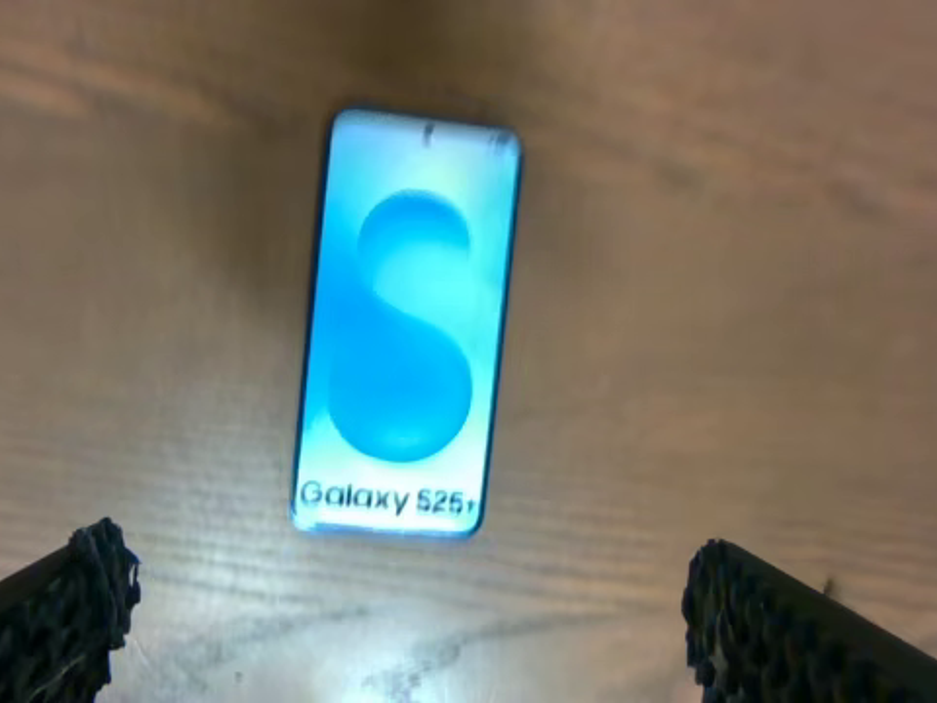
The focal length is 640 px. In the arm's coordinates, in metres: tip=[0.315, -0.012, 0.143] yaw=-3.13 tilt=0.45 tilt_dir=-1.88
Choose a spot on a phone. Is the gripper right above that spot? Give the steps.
Phone: at (424, 174)
Going straight down, the gripper lands at: (346, 429)
Error right in the image ≈ 0.027 m
Error up in the image ≈ 0.096 m
Image right, in the arm's axes = (cos(yaw), sin(yaw)) = (cos(-3.13), sin(-3.13)) = (-1.000, -0.012)
Image up, in the arm's axes = (-sin(yaw), cos(yaw)) = (0.012, -1.000)
Move = error right * image right + error up * image up = 0.027 * (-1.000, -0.012) + 0.096 * (0.012, -1.000) = (-0.026, -0.096) m
New position = tip + move = (0.315, -0.012) + (-0.026, -0.096) = (0.289, -0.108) m
Length of the move = sqrt((-0.026)^2 + (-0.096)^2) = 0.099 m
Lined up (within 0.02 m)? 0.099 >= 0.02, so no
